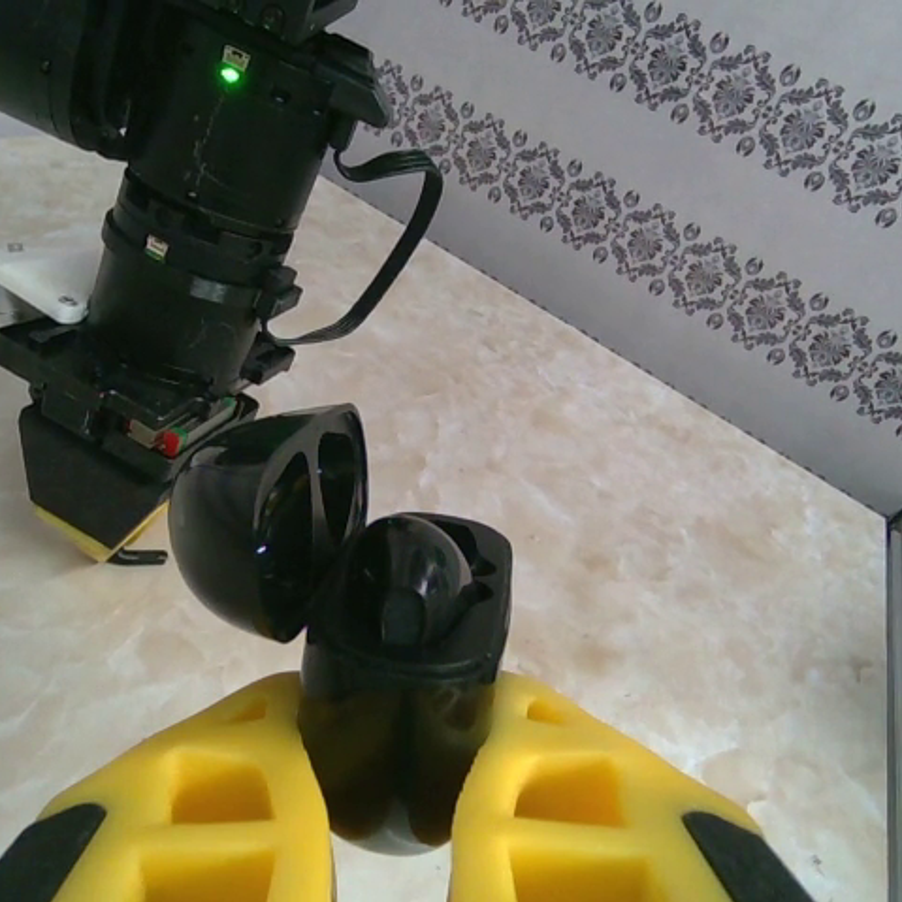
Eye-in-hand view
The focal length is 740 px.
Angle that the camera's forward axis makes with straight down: 56 deg
